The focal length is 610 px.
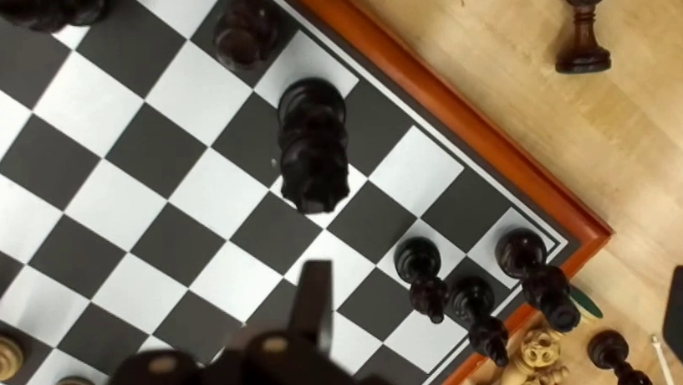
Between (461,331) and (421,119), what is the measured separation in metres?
0.144

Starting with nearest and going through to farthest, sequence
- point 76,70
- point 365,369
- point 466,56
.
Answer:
point 76,70 < point 466,56 < point 365,369

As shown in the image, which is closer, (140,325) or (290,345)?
(290,345)

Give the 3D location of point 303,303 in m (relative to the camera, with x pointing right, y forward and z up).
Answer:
(-0.008, 0.133, -0.024)

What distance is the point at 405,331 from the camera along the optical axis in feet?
1.272

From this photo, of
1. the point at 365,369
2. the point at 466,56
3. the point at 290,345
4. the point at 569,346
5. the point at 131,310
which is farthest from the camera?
the point at 569,346

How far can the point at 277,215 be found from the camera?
354mm

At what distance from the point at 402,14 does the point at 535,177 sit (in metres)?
0.123

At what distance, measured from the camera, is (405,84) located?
1.095 feet

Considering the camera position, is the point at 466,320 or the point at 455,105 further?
the point at 466,320

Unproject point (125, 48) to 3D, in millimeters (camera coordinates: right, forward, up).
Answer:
(-107, 319, 71)

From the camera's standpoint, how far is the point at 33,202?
344 millimetres

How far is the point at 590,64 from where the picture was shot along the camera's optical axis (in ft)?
1.066

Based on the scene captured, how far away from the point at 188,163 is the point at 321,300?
0.735ft

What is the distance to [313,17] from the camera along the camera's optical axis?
318 millimetres

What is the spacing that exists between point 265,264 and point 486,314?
0.434 feet

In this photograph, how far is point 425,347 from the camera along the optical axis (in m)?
0.393

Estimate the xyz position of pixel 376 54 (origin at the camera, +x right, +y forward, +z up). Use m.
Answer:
(0.019, 0.327, 0.073)

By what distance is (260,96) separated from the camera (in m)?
0.330

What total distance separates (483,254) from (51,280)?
25.2 centimetres

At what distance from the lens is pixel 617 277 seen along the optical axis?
407 mm

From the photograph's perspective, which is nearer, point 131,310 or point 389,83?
point 389,83

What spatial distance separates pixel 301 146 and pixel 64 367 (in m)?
0.238
